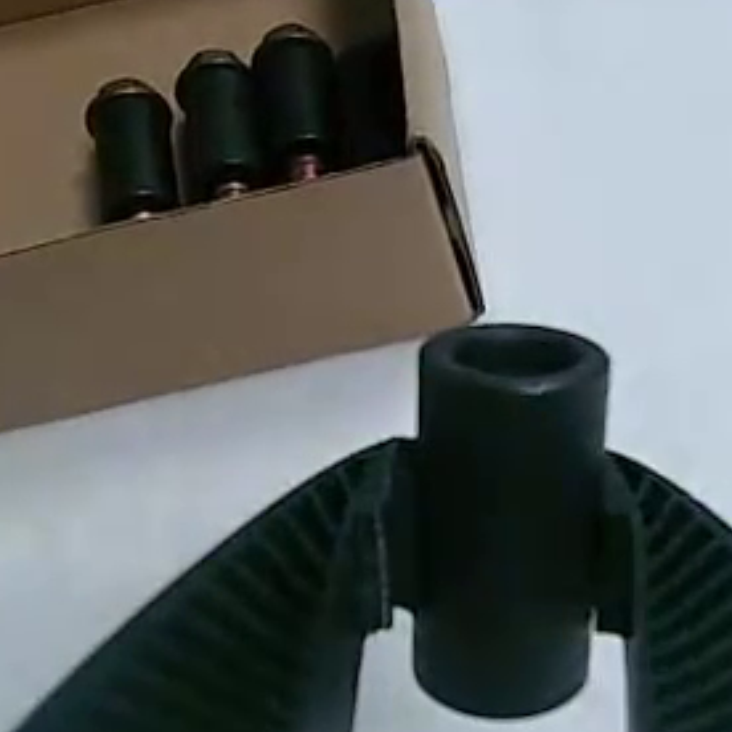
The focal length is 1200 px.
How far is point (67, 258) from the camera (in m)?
0.218
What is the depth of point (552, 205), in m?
0.266
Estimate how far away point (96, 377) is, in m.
0.242
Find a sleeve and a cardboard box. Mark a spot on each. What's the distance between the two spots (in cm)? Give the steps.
Sleeve: pixel (510, 545), depth ~ 12.5 cm
Cardboard box: pixel (96, 335), depth ~ 23.3 cm
Offset across the image ~ 8.2 cm
Depth offset = 23.3 - 12.5 = 10.8 cm
Distance = sqrt(offset across the image**2 + depth offset**2) = sqrt(8.2**2 + 10.8**2) = 13.6 cm
